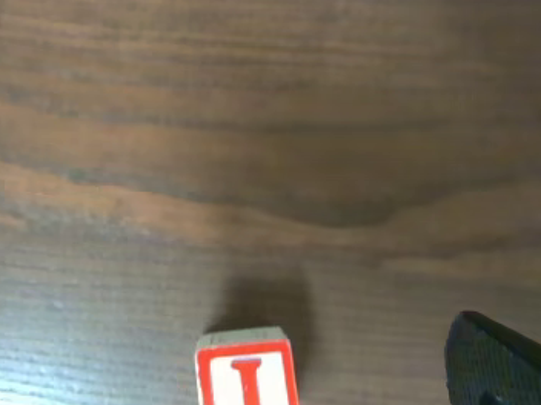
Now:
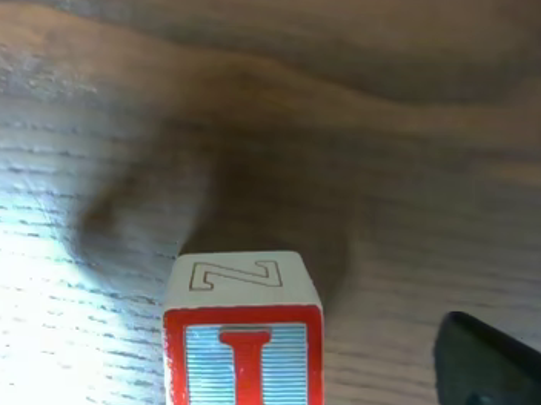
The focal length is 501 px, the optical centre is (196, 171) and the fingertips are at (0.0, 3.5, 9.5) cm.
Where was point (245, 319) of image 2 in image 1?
[245, 353]
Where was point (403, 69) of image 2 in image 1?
[328, 207]
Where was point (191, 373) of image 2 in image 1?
[215, 392]
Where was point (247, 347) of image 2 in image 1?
[248, 372]
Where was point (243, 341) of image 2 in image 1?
[245, 368]
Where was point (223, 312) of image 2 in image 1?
[232, 349]
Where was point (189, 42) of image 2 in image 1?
[201, 200]
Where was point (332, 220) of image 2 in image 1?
[299, 304]
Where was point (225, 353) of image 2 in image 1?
[235, 377]
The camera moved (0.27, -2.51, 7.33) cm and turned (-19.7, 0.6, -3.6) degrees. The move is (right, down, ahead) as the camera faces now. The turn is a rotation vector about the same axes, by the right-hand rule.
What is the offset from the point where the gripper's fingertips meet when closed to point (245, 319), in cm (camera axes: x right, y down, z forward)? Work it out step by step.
Match in image 1: (245, 353)
Lens distortion: small
With the camera's turn undone = (245, 353) rotated by (19.7, -0.6, 3.6) degrees = (231, 176)
Parallax in y = 176 − 319 = -143 px
Pixels from centre = 176 − 171 = 5 px
Depth = (focal length × move down − pixels from centre × move ahead) / parallax = (501 × (-2.51) − 5 × 7.33) / (-143) = (-1257.51 − 36.65) / (-143) = -1294.16 / (-143) = 9.1 cm
Right of the camera = (x − centre x) × depth / focal length = (245 − 196) × 9.1 / 501 = 0.9 cm
Down from the camera = (y − centre y) × depth / focal length = (319 − 171) × 9.1 / 501 = 2.7 cm
From the fingertips = (right, down, depth) − fingertips = (0.9, 2.7, 9.1) − (0.0, 3.5, 9.5) = (0.9, -0.8, -0.4) cm
Would the fingertips close on that exact spot? yes
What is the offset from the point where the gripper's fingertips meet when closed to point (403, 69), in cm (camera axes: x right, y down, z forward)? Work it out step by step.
Match in image 1: (328, 207)
Lens distortion: small
With the camera's turn undone = (328, 207) rotated by (19.7, -0.6, 3.6) degrees = (330, 40)
Parallax in x = 330 − 403 = -73 px
Pixels from centre = 330 − 196 = 134 px
Depth = (focal length × move right − pixels from centre × move ahead) / parallax = (501 × 0.27 − 134 × 7.33) / (-73) = (135.27 − 982.22) / (-73) = -846.95 / (-73) = 11.6 cm
Right of the camera = (x − centre x) × depth / focal length = (403 − 196) × 11.6 / 501 = 4.8 cm
Down from the camera = (y − centre y) × depth / focal length = (69 − 171) × 11.6 / 501 = -2.4 cm
From the fingertips = (right, down, depth) − fingertips = (4.8, -2.4, 11.6) − (0.0, 3.5, 9.5) = (4.8, -5.9, 2.1) cm
Would the fingertips close on that exact spot? no
